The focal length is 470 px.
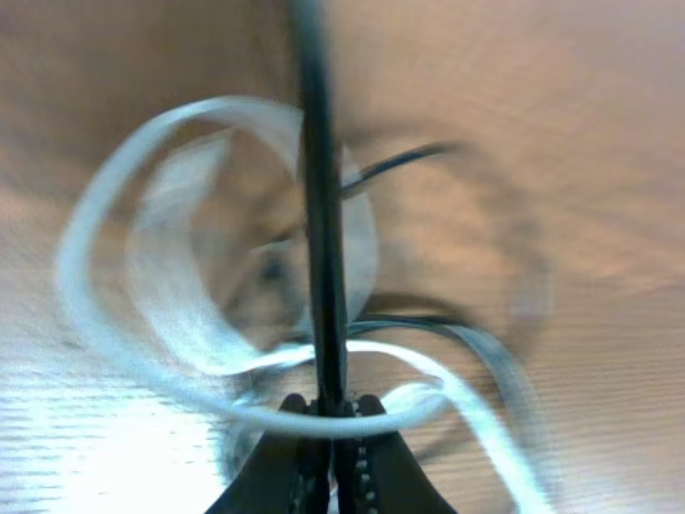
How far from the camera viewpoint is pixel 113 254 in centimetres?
16.2

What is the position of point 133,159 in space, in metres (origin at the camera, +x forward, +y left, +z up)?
(0.163, 0.074, 0.035)

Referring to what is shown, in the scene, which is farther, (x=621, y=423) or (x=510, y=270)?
(x=621, y=423)

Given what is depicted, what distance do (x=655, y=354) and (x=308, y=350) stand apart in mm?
226

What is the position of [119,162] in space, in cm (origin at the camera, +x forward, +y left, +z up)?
(16.1, 7.9, 3.3)

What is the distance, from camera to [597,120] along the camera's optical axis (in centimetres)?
25.4

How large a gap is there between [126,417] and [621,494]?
0.284 metres

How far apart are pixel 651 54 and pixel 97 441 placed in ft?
1.117

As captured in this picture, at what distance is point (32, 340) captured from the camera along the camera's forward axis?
153 millimetres

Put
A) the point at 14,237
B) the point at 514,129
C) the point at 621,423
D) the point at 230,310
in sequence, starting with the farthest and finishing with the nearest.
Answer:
the point at 621,423, the point at 514,129, the point at 230,310, the point at 14,237

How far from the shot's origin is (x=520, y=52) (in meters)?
0.230

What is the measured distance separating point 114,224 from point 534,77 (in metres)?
0.207

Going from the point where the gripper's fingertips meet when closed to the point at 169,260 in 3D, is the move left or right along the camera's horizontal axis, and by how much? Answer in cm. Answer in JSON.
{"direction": "left", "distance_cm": 6.1}

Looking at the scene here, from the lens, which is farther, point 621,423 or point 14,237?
point 621,423

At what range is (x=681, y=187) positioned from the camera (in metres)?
0.286

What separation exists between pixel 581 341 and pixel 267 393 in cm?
17.7

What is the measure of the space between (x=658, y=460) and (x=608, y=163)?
0.621ft

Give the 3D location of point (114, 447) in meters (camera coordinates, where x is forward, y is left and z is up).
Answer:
(0.165, 0.083, -0.069)

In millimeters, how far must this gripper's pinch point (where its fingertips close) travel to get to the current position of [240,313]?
94

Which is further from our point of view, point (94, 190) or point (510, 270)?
point (510, 270)

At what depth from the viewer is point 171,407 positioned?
172mm

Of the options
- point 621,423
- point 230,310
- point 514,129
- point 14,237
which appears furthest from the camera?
point 621,423

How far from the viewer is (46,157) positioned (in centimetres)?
15.2

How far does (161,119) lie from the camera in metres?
0.166

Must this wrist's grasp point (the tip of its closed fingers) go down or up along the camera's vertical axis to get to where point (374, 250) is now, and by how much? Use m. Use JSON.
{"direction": "up", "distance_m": 0.037}

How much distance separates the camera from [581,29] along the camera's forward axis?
24.6 centimetres

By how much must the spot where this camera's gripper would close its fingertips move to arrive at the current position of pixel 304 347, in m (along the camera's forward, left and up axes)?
(0.097, 0.013, -0.004)
